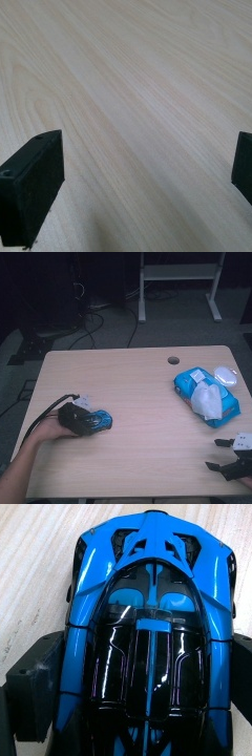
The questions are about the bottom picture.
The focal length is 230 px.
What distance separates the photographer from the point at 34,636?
111mm

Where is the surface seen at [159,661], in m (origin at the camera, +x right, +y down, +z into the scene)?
(0.010, 0.010, 0.069)

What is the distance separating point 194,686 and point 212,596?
0.104ft

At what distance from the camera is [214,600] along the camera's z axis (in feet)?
0.263

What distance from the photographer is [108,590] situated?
0.262 feet

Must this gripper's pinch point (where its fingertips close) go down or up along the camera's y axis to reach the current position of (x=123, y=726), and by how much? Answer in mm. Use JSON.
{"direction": "down", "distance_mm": 22}

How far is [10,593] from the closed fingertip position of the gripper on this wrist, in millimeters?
73

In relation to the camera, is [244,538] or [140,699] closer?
[140,699]

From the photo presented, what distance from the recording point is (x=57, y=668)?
75 millimetres

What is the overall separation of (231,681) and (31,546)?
0.384ft

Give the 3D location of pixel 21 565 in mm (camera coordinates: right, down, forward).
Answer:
(-56, -35, 120)

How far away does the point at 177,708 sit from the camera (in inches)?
2.74

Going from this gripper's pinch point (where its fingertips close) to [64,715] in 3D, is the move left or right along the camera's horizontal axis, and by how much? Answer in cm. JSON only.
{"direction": "left", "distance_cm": 2.8}

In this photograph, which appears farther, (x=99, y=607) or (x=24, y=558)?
(x=24, y=558)

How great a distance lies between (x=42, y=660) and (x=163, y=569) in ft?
0.165

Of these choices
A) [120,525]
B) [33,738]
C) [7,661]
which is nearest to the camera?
[33,738]

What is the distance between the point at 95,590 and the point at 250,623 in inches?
3.16

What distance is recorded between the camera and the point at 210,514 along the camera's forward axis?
0.128 meters

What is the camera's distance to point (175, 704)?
70 mm

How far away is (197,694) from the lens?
7.3cm

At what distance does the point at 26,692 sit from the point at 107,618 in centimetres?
3.4

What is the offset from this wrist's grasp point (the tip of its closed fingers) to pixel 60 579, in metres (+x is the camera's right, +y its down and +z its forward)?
(-0.043, -0.033, 0.005)

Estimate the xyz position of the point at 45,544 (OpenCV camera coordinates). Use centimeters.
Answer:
(-4.4, -4.7, 12.3)

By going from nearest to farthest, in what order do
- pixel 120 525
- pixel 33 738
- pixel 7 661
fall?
pixel 33 738 < pixel 120 525 < pixel 7 661

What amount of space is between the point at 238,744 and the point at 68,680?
81 mm

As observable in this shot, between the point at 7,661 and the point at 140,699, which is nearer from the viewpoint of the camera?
the point at 140,699

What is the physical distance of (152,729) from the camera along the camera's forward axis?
66 millimetres
